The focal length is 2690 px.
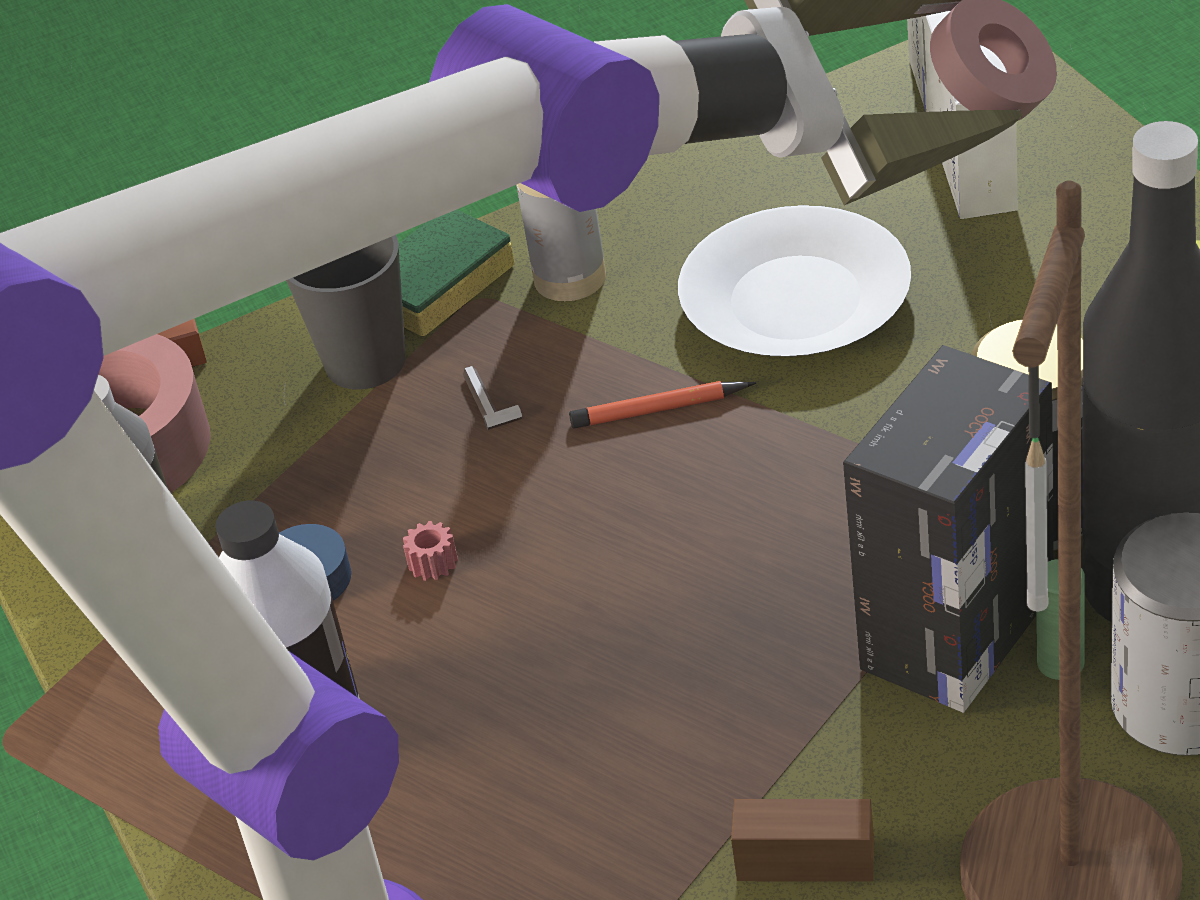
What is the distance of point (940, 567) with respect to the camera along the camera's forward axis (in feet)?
4.430

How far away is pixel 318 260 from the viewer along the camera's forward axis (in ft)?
3.600

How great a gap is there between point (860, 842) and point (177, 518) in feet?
1.403

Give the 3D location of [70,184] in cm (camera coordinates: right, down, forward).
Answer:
(-68.6, -34.4, 348.2)

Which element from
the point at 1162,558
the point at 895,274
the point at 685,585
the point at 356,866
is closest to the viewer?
the point at 356,866

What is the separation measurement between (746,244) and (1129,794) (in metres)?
0.499

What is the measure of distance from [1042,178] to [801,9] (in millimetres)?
434

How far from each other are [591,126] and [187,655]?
306mm

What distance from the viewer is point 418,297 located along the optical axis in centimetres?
168.4

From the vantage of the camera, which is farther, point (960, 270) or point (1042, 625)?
point (960, 270)

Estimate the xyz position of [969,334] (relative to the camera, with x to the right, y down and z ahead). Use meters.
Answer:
(0.225, -0.070, 1.636)

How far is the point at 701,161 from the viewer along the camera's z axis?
1.794 metres

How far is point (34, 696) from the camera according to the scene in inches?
111.13

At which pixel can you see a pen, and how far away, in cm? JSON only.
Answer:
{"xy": [654, 403], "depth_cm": 161.1}

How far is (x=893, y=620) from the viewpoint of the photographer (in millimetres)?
1402

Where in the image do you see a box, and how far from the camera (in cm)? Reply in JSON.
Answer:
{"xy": [945, 526], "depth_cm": 132.7}

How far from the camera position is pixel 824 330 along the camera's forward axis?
5.409 feet

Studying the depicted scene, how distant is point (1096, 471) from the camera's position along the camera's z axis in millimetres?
1389

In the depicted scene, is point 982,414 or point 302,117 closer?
point 982,414
